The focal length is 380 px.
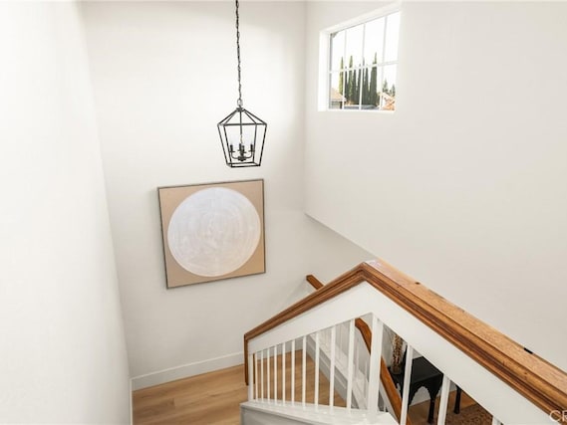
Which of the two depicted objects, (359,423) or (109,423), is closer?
(359,423)

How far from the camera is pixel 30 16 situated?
1489mm

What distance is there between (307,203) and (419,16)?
2.16 metres

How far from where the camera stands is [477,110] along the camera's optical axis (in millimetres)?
1947

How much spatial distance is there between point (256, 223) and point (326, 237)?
868 mm

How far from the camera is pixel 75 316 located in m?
1.73

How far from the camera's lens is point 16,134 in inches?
46.4

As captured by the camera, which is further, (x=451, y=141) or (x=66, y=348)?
(x=451, y=141)

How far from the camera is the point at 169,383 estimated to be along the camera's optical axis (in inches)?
164

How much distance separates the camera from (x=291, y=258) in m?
4.30

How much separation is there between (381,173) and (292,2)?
6.26 ft

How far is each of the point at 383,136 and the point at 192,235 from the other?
2.05 meters

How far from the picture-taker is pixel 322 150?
11.9 ft

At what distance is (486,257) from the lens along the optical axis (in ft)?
6.53

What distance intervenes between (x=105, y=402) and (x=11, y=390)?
159 centimetres

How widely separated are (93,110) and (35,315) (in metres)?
2.28

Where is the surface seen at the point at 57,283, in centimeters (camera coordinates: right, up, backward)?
(-87, -27, -149)

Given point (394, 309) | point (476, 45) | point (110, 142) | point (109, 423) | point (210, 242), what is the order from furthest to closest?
point (210, 242) > point (110, 142) > point (109, 423) > point (476, 45) > point (394, 309)

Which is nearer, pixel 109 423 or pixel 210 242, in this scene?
pixel 109 423

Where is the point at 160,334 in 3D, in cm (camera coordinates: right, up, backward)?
(-127, -127, -401)

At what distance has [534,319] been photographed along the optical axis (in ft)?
5.83

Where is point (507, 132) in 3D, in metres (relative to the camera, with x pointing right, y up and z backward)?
(1.06, 0.38, -1.81)

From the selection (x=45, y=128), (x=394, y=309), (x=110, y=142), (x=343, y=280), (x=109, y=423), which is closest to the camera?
(x=394, y=309)
